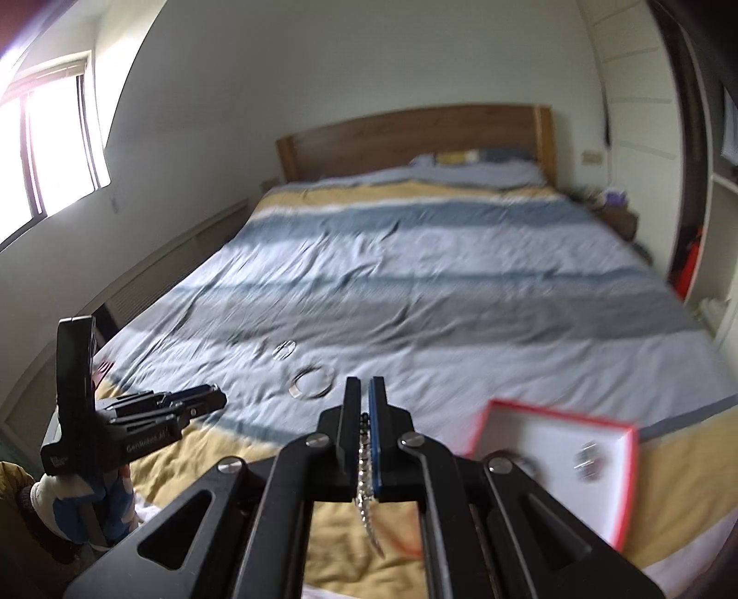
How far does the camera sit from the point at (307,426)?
Estimated at 36.9 cm.
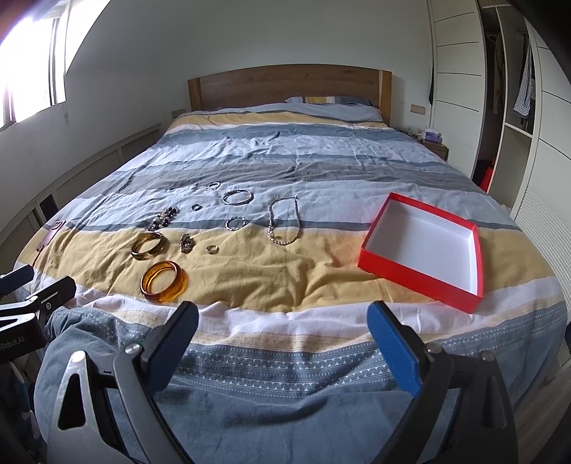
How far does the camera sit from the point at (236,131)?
Estimated at 120.3 cm.
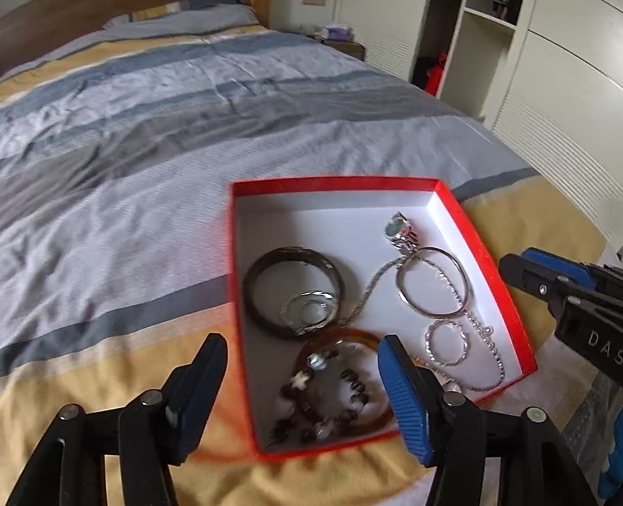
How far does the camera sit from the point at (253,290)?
Estimated at 22.0 cm.
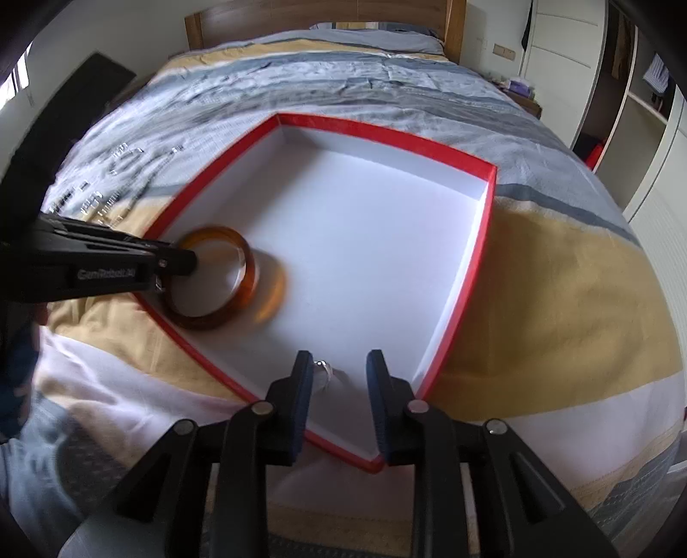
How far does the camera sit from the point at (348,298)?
Estimated at 15.8 cm.
